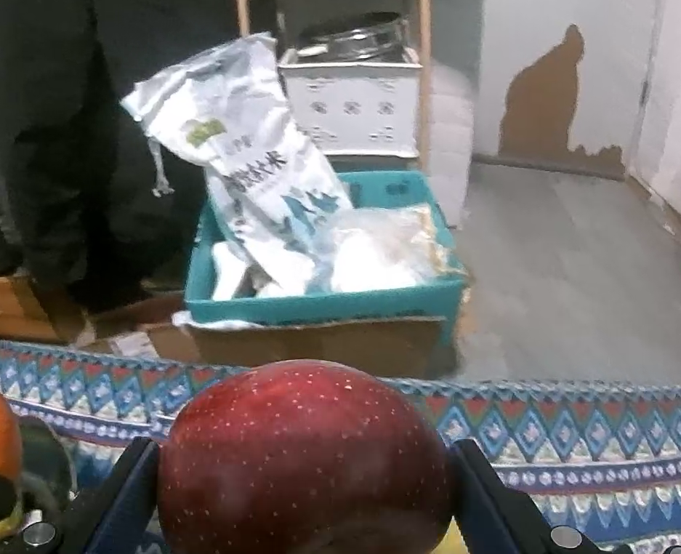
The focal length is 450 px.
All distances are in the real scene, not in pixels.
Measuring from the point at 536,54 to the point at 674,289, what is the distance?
0.882 metres

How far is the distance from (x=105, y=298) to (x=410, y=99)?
2.375 ft

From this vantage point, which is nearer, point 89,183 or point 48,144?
point 48,144

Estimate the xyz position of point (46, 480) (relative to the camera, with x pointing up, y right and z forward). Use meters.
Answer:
(-0.183, -0.271, 0.317)

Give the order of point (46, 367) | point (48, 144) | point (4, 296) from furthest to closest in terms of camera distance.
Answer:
point (4, 296), point (48, 144), point (46, 367)

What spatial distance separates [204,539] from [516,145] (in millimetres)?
1725

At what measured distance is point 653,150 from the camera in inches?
54.29

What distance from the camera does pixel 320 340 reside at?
1.876 ft

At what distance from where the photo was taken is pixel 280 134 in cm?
62.8

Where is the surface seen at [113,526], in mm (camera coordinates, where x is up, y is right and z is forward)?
(-50, -46, 72)

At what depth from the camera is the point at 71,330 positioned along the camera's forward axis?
3.031 ft

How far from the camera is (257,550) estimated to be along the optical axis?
0.257 feet

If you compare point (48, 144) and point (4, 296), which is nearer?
point (48, 144)

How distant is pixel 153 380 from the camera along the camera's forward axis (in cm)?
40.8

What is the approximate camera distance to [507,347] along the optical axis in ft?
3.018

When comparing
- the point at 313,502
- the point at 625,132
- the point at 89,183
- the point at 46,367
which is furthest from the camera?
the point at 625,132

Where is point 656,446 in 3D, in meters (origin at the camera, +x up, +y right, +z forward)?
(-0.150, 0.313, 0.334)

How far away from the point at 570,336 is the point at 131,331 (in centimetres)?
95.7

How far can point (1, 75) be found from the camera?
0.426m

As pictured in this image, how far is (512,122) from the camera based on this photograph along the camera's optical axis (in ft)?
4.923

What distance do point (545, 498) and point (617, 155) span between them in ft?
5.483

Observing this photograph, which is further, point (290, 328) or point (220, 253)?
point (220, 253)

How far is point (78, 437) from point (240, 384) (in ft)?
1.247
